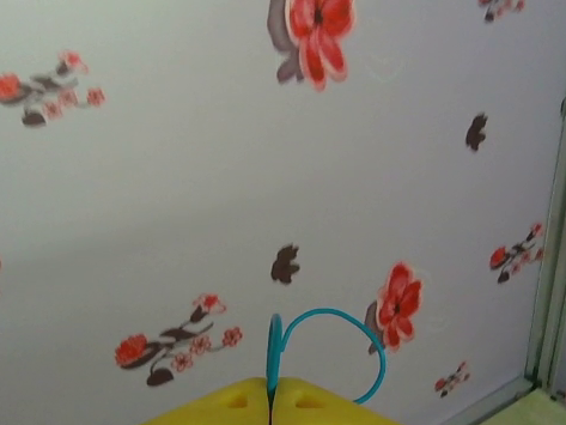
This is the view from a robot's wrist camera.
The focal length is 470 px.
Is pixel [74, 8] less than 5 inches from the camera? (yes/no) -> No
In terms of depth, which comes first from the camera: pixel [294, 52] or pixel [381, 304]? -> pixel [294, 52]
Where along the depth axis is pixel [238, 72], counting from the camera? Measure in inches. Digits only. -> 15.2
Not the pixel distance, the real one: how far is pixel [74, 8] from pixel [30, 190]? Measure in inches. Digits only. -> 5.1
